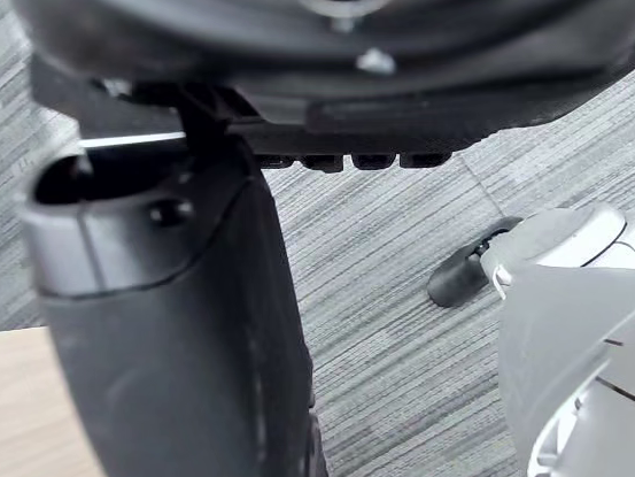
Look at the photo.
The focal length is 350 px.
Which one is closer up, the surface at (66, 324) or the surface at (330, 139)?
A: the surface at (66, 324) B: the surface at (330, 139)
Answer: A: the surface at (66, 324)
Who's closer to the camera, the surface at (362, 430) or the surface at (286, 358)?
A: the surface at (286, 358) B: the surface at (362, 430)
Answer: A: the surface at (286, 358)
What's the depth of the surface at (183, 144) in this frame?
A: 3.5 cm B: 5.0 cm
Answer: B: 5.0 cm
